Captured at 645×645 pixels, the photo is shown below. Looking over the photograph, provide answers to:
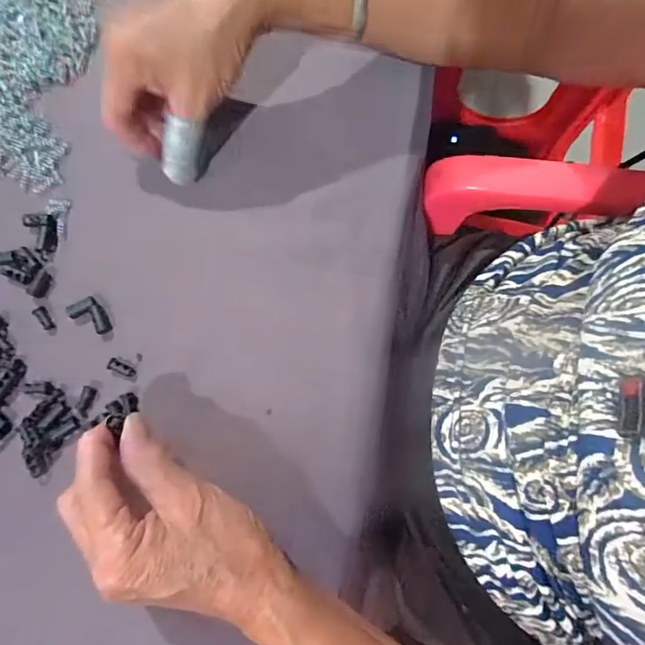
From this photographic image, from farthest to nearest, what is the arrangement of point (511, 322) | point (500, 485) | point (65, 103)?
point (65, 103) → point (511, 322) → point (500, 485)

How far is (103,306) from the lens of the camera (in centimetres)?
30.9

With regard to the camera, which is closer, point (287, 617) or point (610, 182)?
point (287, 617)

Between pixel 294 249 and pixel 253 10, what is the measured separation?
140mm

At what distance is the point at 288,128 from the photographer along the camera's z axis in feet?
1.296

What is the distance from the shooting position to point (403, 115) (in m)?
0.379

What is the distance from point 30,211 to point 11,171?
0.119ft

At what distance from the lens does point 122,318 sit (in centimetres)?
30.9

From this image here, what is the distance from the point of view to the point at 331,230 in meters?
0.320

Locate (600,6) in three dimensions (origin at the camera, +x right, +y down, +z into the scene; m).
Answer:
(0.156, -0.177, 0.257)

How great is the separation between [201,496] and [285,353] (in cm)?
10.7

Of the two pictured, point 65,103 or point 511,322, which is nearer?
point 511,322

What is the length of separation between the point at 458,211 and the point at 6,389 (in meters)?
0.368

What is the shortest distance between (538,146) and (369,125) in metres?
0.625

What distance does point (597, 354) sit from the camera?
236mm

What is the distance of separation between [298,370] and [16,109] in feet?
0.934

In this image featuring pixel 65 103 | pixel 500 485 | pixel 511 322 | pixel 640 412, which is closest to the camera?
pixel 640 412

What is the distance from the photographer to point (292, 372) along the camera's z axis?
1.005ft

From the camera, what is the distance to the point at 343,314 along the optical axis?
316 mm

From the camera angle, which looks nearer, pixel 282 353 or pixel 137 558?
pixel 137 558

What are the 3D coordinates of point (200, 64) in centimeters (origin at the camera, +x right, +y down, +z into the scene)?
(-7.0, -14.9, 26.4)

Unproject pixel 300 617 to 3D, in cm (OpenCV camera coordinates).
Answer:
(-1.1, 14.4, 22.4)

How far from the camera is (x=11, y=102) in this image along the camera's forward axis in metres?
0.340
